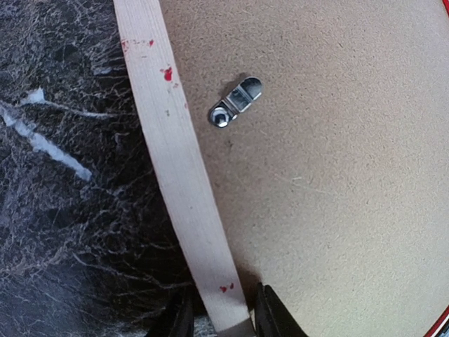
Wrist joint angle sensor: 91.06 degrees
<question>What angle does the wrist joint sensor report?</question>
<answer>The wrist joint sensor reports 91.06 degrees.</answer>
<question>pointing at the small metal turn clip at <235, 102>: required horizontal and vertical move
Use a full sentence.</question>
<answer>In the plane at right angles to the fingers, the tool must move to align with the small metal turn clip at <235, 102> by 0.004 m to the right and 0.074 m up.</answer>
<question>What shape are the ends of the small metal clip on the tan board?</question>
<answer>The ends of the metal clip are rounded.</answer>
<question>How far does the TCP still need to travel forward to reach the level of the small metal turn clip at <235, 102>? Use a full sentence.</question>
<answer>The approach-axis offset between the TCP and the small metal turn clip at <235, 102> is 0.030 m.</answer>
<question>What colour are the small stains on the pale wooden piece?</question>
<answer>The stains on the wooden piece are red.</answer>
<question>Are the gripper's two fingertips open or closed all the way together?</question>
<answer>Open, with a gap between them</answer>
